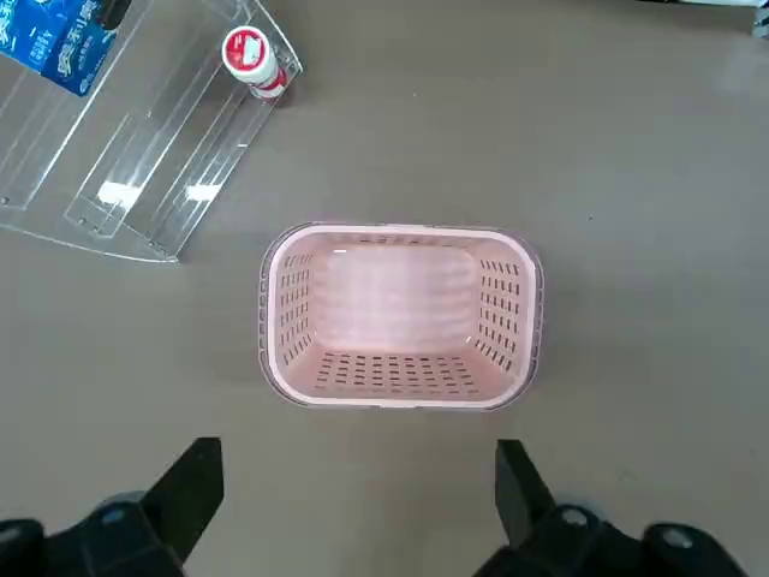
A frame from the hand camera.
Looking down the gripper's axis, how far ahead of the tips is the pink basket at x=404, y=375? About 42.9 centimeters.
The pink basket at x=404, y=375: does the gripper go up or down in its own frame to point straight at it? Down.
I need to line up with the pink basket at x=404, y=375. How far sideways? 2.4 centimeters right.
